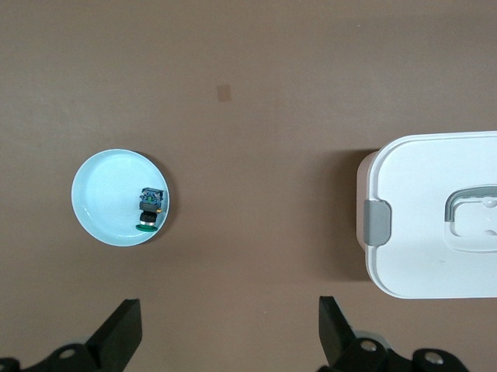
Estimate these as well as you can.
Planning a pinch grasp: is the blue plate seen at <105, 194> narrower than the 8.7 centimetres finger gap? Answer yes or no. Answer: no
